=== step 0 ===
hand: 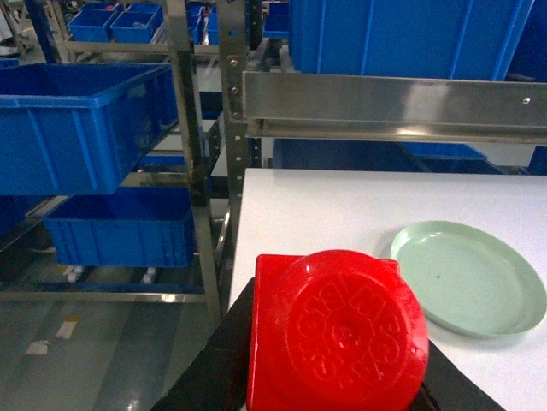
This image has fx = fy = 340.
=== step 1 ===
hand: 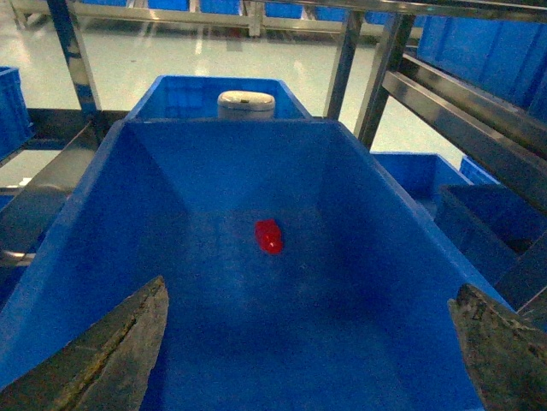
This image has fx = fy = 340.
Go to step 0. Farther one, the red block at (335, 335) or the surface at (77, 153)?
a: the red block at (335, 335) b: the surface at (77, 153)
b
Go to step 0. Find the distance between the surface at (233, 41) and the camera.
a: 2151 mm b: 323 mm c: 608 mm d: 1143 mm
c
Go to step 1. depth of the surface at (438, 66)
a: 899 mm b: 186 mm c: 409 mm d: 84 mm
a
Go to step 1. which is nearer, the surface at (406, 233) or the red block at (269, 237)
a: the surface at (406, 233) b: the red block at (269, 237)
a
